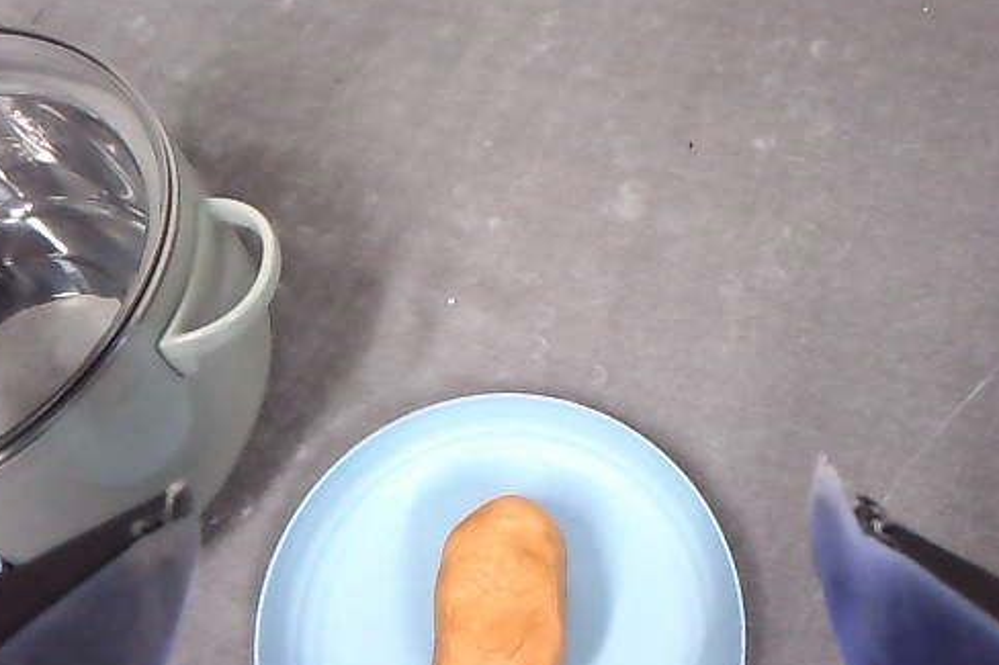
If the camera image were flipped horizontally, on which side of the lid would the potato appear, right or left?
A. left B. right
A. left

If you push the lid sideways from its right side, as seen from the camera, does it move away from the gripper or toward the gripper?
A. away from the gripper B. toward the gripper
A. away from the gripper

